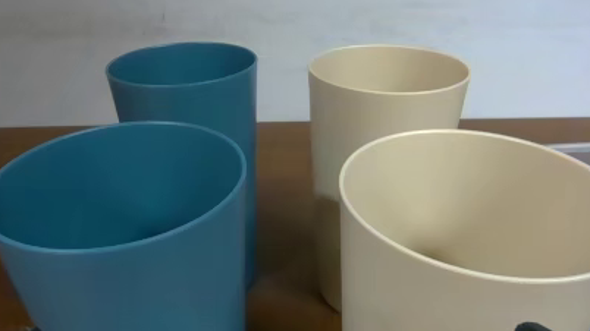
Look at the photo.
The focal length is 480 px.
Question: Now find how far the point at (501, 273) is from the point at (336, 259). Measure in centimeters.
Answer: roughly 12.8 cm

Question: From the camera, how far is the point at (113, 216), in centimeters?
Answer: Around 20.8 cm.

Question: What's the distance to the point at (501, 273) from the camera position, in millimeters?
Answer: It's 199 mm away.

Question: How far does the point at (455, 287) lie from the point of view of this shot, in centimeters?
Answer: Somewhere near 11.7 cm.

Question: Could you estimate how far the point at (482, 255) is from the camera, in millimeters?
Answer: The point at (482, 255) sits about 205 mm away.

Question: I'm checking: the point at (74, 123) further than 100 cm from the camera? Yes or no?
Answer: No.

